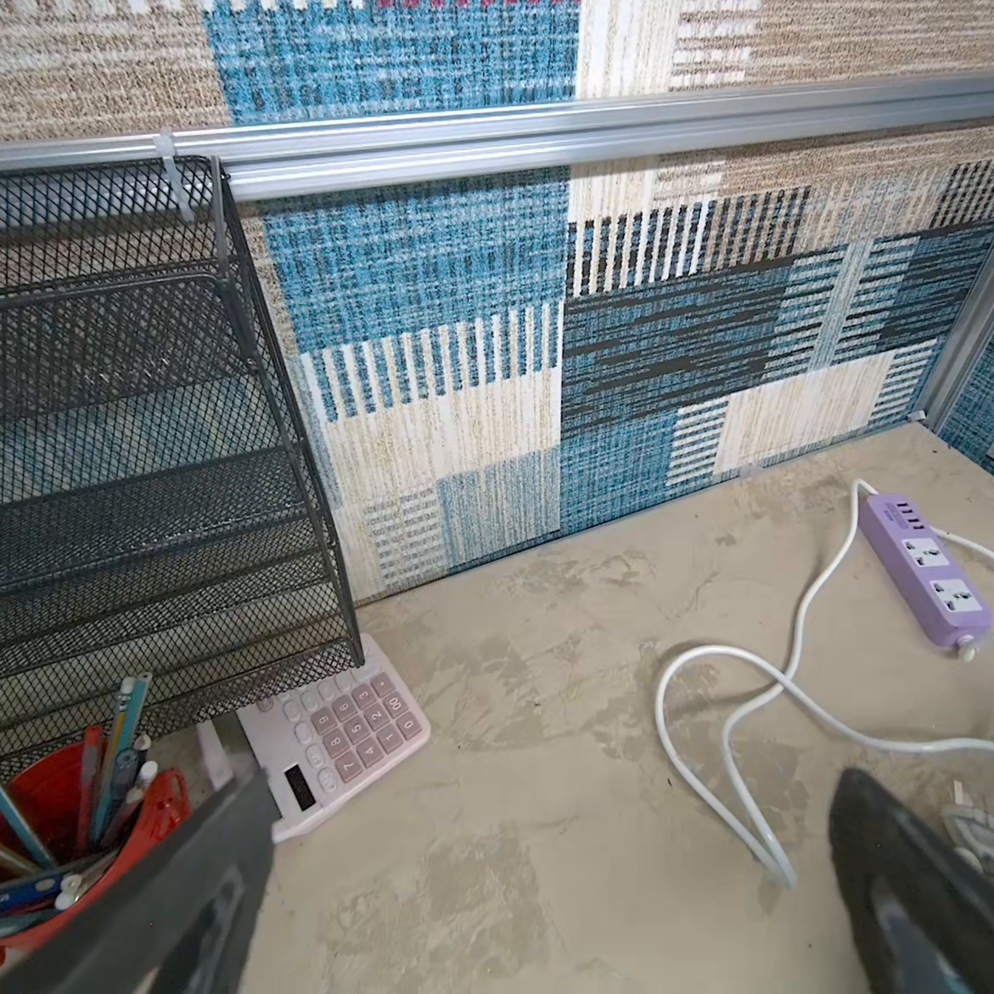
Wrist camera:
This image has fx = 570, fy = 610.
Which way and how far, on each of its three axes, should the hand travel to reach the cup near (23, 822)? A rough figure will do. Left: 294 millimeters, down: 218 millimeters, forward: 137 millimeters.
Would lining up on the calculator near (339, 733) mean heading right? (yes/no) No.
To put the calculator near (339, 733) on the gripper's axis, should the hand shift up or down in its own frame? Down.
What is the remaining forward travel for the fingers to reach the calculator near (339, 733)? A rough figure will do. 248 millimeters.
